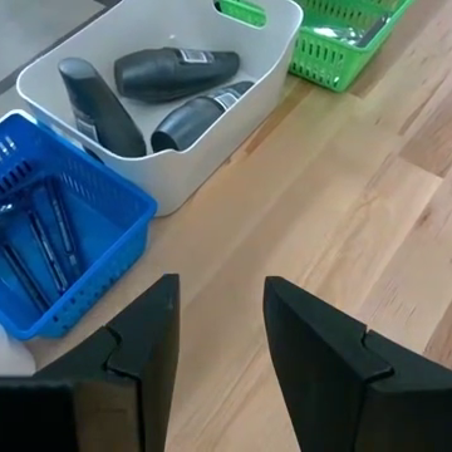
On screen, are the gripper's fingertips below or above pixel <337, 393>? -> above
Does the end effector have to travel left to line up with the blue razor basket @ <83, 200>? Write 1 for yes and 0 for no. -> 1
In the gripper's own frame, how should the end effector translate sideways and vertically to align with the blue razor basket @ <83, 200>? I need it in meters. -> 0.093 meters to the left, 0.034 meters down
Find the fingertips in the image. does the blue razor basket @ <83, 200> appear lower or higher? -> higher
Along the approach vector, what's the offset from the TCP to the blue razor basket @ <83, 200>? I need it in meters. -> 0.217 meters
